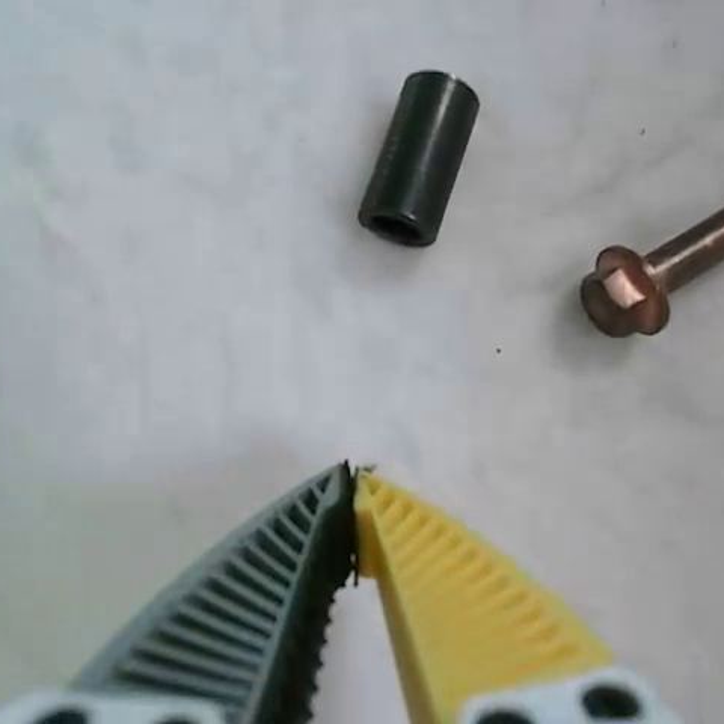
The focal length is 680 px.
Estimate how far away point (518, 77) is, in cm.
16.3
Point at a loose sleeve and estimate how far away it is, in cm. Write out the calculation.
Location: (421, 157)
Endpoints: (392, 240), (448, 74)
Apparent span = sqrt((448 - 392)**2 + (240 - 74)**2) = 175 px
Real span ~ 3.7 cm
Depth = focal length * real span / apparent span = 680 * 3.7 / 175 = 14.4 cm
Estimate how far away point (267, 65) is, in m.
0.164
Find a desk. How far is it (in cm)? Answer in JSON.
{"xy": [141, 302], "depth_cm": 15.2}
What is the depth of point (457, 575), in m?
0.098
